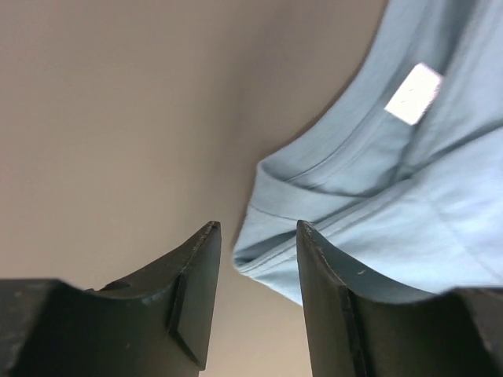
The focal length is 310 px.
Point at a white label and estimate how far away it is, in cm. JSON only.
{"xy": [415, 93], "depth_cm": 15.3}
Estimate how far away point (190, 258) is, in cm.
9.7
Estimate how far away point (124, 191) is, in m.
0.184
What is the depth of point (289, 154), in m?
0.169
